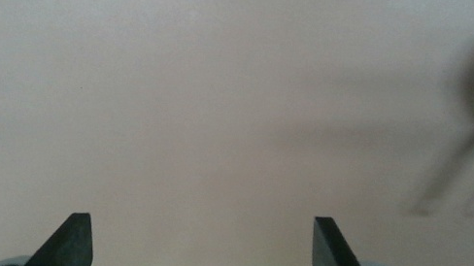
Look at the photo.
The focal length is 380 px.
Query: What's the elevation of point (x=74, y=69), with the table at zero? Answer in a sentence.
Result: Relative to the table, the height of point (x=74, y=69) is 0.0 inches.
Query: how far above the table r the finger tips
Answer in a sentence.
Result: To bring its tips level with the table, the hand must descend 18.4 inches.
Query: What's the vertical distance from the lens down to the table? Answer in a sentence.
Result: The lens's height over the table is 24.2 inches.
